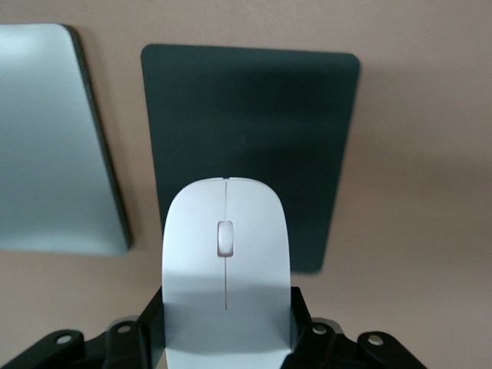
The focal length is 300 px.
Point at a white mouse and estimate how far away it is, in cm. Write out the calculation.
Location: (226, 265)
Opposite edges: (162, 273), (289, 273)
Apparent span = 289 - 162 = 127 px
Actual span ~ 5.9 cm
Depth = focal length * actual span / apparent span = 300 * 5.9 / 127 = 13.9 cm
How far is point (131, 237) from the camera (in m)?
0.315
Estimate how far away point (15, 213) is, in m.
0.304
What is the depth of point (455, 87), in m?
0.213
